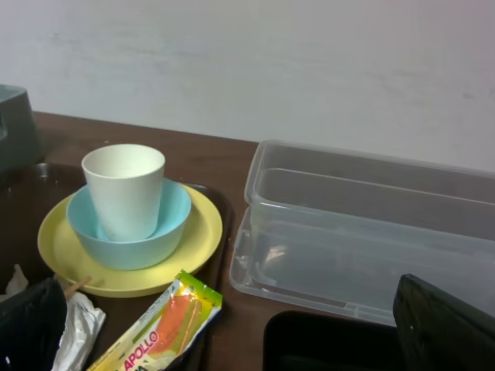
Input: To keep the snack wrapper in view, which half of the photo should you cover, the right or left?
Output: Right.
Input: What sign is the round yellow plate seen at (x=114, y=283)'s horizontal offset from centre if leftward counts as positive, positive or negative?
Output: Positive.
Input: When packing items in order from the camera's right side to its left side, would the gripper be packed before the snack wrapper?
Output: Yes.
